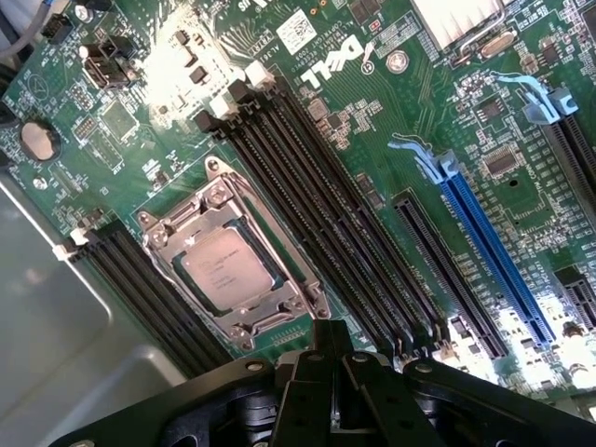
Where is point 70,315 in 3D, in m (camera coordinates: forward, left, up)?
(0.209, 0.131, -0.050)

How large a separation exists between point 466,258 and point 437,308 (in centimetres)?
2.9

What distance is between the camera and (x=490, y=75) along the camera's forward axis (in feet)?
0.435

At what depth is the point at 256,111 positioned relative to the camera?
0.155m

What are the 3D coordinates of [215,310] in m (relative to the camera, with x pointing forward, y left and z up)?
(0.208, 0.046, -0.047)

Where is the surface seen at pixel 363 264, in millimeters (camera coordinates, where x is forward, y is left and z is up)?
(173, -31, -17)

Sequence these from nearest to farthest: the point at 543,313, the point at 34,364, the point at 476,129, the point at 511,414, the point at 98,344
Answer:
1. the point at 511,414
2. the point at 476,129
3. the point at 543,313
4. the point at 34,364
5. the point at 98,344

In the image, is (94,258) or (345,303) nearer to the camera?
(345,303)

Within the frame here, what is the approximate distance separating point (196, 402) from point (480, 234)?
0.120m

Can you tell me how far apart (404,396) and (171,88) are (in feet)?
0.510

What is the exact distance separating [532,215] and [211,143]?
0.142m

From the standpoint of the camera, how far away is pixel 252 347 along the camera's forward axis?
0.218m

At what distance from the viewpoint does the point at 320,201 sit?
0.164 m

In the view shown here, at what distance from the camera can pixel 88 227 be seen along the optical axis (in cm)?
21.5

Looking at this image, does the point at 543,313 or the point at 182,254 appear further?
the point at 182,254

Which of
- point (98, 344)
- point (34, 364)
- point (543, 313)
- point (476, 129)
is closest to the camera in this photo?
point (476, 129)

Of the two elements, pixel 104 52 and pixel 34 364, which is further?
pixel 34 364

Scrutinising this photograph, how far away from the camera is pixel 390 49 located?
0.138 meters

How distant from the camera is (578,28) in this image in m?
0.121

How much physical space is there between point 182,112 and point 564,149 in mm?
155

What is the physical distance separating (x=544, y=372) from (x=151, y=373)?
0.733 ft

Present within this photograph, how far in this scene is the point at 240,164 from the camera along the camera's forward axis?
17.3 centimetres

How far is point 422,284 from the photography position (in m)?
0.173
